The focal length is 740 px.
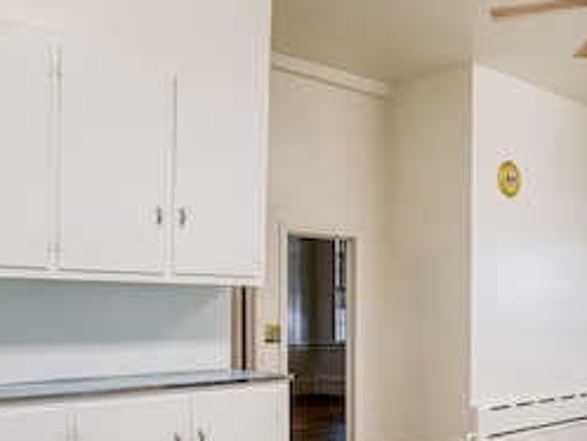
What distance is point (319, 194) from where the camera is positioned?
5.82 m

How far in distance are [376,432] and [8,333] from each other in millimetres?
3203

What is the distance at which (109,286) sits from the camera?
3961 millimetres

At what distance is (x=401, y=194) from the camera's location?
6049mm

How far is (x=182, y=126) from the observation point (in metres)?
3.89

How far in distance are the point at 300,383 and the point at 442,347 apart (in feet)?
16.3

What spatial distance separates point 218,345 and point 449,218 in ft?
7.21

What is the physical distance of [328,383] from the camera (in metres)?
10.2

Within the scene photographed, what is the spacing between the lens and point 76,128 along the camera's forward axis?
358cm

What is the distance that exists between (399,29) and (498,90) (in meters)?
1.14

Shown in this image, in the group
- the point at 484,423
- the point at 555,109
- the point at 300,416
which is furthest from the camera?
the point at 300,416

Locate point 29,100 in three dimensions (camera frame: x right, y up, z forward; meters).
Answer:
(-1.04, 0.46, 3.48)

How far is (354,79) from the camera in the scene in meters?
6.03

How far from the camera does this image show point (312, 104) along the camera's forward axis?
5859mm

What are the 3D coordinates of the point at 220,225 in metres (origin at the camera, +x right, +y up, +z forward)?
(-0.34, -0.04, 3.95)

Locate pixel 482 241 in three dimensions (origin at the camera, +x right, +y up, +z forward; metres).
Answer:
(1.42, -0.15, 5.46)

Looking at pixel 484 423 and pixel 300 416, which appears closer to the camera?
pixel 484 423

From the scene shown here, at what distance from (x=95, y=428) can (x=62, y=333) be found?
636mm

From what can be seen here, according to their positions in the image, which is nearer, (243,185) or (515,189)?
(243,185)

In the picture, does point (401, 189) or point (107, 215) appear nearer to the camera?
point (107, 215)

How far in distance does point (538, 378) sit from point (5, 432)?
4.06 meters

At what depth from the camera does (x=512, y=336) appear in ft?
18.3

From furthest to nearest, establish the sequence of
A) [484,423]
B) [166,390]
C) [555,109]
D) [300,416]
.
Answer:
[300,416]
[555,109]
[484,423]
[166,390]
